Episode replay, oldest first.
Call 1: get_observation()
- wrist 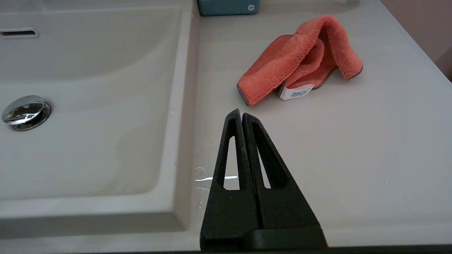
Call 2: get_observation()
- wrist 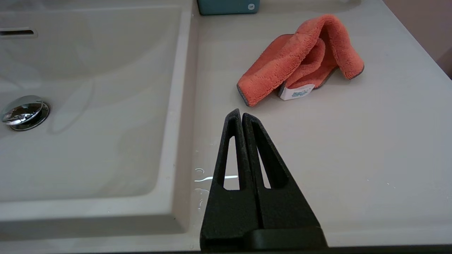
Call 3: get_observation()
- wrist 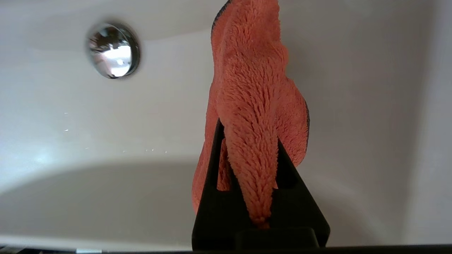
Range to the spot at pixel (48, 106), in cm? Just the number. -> 35.5
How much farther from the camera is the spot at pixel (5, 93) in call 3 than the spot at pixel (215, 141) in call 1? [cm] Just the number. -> 5.9
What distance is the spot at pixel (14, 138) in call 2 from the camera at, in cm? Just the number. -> 35.2
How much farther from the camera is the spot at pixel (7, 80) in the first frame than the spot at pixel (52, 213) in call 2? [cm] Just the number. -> 25.7
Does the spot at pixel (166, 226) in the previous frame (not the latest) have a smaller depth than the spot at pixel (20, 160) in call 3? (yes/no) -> Yes
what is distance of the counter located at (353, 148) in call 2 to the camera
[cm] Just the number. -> 27.9
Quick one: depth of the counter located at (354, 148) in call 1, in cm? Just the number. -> 28.1
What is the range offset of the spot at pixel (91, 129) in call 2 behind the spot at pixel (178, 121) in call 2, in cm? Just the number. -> 12.3
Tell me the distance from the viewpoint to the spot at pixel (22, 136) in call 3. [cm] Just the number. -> 37.0
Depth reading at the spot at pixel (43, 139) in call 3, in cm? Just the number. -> 37.1
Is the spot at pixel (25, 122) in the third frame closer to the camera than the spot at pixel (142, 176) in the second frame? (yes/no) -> No
